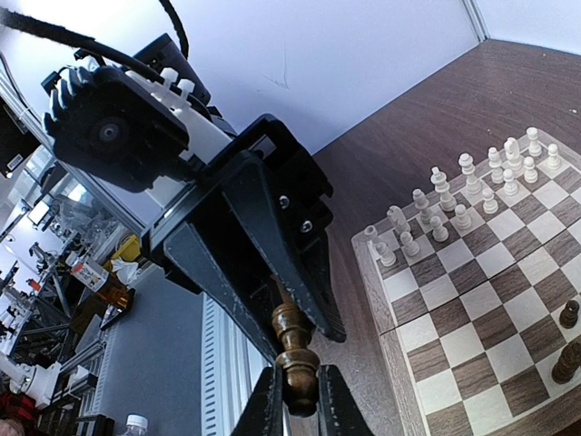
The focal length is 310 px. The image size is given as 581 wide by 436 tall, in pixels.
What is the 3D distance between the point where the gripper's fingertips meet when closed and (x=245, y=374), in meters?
0.300

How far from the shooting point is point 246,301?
0.112 m

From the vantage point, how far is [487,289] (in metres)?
0.226

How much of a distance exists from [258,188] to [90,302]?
334.7 cm

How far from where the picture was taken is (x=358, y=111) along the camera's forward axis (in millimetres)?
673

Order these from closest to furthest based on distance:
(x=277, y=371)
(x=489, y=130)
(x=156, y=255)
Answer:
(x=277, y=371), (x=156, y=255), (x=489, y=130)

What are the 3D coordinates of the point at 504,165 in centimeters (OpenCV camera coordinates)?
(24.2, -5.8, 29.7)

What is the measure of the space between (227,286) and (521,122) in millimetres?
455

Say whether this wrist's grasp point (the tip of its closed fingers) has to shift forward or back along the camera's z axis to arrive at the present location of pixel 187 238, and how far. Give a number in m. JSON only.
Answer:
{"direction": "forward", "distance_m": 0.036}

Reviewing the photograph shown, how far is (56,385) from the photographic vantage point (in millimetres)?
609

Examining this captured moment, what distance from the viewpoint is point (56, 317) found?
2.649m

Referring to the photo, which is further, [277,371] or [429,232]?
[429,232]

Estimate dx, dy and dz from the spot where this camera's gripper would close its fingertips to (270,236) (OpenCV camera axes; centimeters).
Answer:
(-1.1, -4.7, 2.3)

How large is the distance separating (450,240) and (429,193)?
8.1cm

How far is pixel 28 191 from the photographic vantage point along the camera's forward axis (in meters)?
2.693

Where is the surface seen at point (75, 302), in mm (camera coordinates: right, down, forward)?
(-2605, 1027, 2928)

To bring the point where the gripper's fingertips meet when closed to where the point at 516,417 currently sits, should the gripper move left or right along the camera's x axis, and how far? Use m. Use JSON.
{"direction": "right", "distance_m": 0.153}

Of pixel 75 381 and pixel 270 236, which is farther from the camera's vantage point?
pixel 75 381

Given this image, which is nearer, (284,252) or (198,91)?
(284,252)

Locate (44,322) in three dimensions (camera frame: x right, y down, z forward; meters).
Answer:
(-2.846, 1.211, 2.559)

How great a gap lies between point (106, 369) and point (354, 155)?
0.709 m

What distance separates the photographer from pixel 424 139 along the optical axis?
46.1cm

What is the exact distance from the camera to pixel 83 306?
2681mm

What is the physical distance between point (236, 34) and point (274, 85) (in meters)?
0.139

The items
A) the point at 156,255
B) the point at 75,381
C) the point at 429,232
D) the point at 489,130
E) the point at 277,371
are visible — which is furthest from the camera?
the point at 75,381

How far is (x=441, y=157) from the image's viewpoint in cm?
41.0

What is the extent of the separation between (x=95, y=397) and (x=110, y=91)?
2.350 ft
